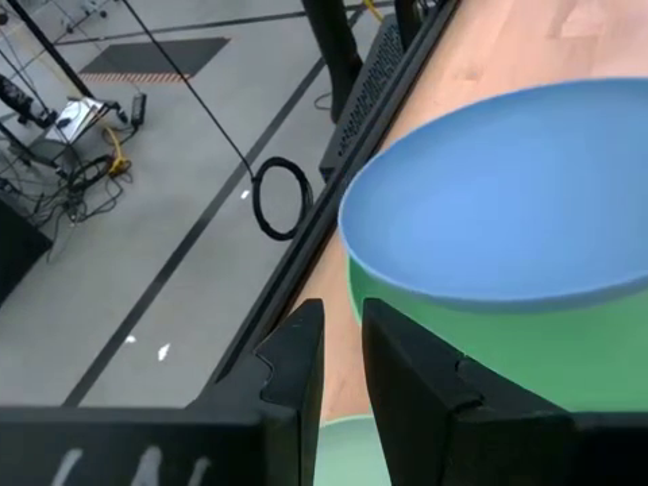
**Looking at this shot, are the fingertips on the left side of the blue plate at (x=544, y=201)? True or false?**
True

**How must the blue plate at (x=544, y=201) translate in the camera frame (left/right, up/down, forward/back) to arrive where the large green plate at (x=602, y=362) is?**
0.027 meters right, 0.085 meters down, 0.008 meters back

